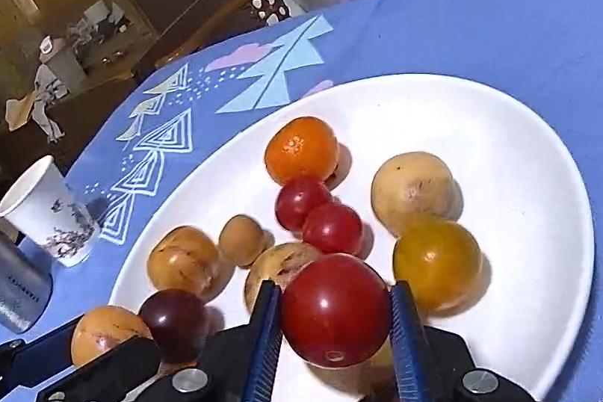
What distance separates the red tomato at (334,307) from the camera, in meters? Looks like 0.108 m.
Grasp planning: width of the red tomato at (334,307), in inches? It's about 1.1 in across.
